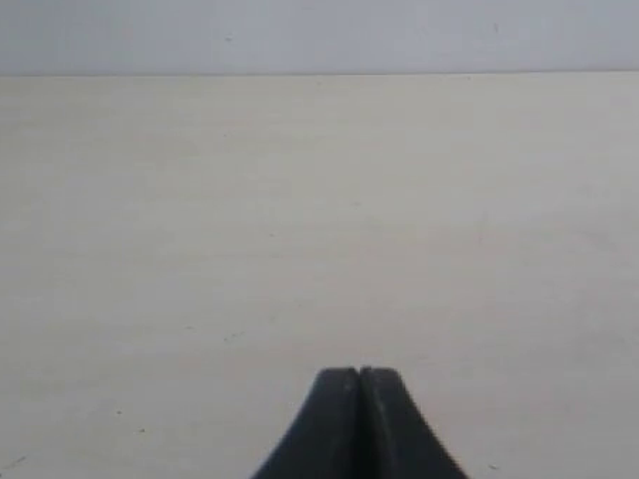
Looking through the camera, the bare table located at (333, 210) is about 48.5 centimeters away.
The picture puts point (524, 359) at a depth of 36.7 centimeters.
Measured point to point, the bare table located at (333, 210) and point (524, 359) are 17.5 centimeters apart.
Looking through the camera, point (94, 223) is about 47.1 centimeters away.
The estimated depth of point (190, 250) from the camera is 44.7 centimeters.
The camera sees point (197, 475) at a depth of 31.3 centimeters.
